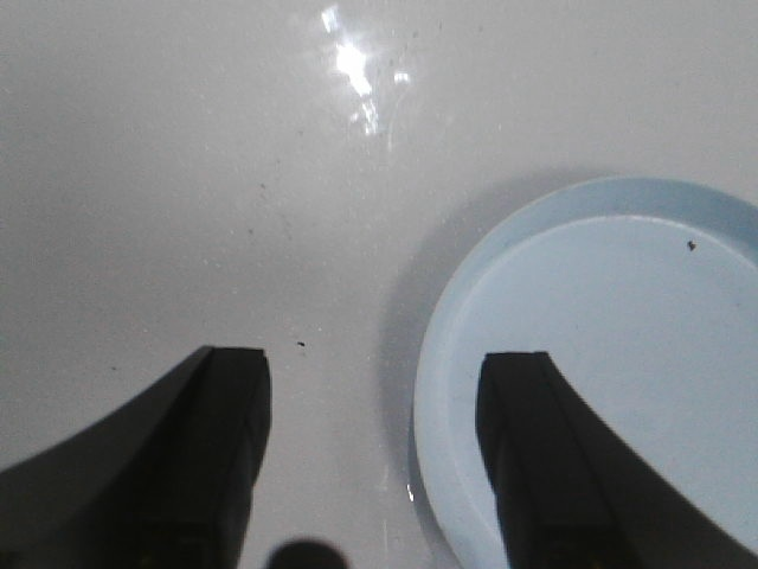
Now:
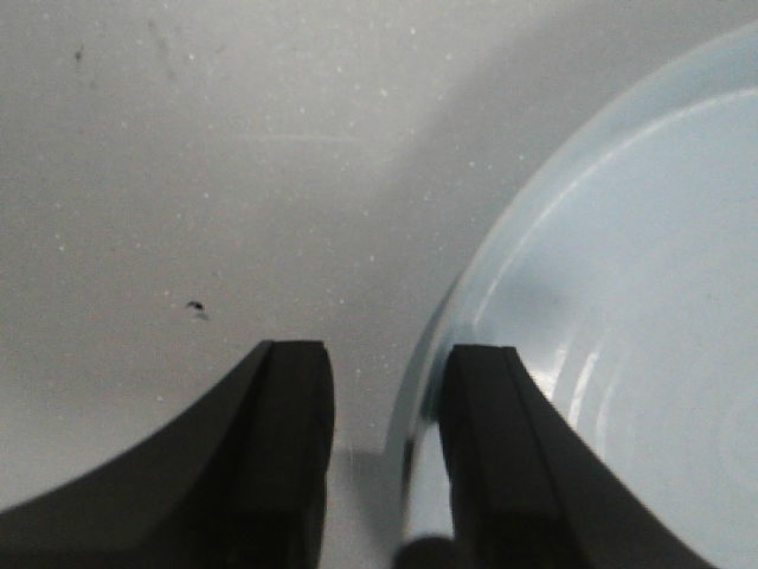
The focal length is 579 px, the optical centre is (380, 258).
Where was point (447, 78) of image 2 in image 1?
[412, 222]
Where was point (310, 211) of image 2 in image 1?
[349, 291]
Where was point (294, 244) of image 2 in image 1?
[342, 308]
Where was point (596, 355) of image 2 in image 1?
hidden
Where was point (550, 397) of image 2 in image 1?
hidden
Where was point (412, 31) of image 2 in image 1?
[393, 202]
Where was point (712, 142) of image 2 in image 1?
[556, 243]
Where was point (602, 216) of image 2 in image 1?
[504, 285]
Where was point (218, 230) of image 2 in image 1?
[304, 303]
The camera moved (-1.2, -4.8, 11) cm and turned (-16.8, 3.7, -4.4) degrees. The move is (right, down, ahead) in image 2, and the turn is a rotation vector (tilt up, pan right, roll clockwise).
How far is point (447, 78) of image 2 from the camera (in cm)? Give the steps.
In image 1: (412, 222)
Lens distortion: small
Corrected for the turn = (412, 222) rotated by (16.8, -3.7, 4.4) degrees = (385, 45)
Parallax in x = 385 − 447 = -62 px
Pixels from centre = 385 − 380 = 5 px
Depth = (focal length × move right − pixels from centre × move ahead) / parallax = (579 × (-1.2) − 5 × 11) / (-62) = (-694.8 − 55) / (-62) = -749.8 / (-62) = 12.1 cm
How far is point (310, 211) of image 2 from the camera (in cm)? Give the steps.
In image 1: (349, 291)
Lens distortion: small
Corrected for the turn = (349, 291) rotated by (16.8, -3.7, 4.4) degrees = (314, 114)
Parallax in y = 114 − 211 = -97 px
Pixels from centre = 114 − 258 = -144 px
Depth = (focal length × move down − pixels from centre × move ahead) / parallax = (579 × (-4.8) − (-144) × 11) / (-97) = (-2779.2 − (-1584)) / (-97) = -1195.2 / (-97) = 12.3 cm
